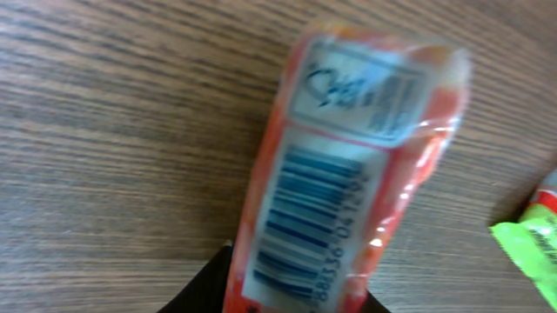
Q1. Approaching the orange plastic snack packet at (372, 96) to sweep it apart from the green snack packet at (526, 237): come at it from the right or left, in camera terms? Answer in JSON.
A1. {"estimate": "right"}

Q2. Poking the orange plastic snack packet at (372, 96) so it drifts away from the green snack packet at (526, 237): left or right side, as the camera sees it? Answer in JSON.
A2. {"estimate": "right"}

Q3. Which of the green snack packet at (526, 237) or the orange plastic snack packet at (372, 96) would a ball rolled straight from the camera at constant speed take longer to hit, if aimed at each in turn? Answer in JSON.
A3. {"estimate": "the green snack packet"}

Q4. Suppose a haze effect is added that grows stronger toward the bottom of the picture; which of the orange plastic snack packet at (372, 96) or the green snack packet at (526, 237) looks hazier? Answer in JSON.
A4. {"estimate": "the green snack packet"}

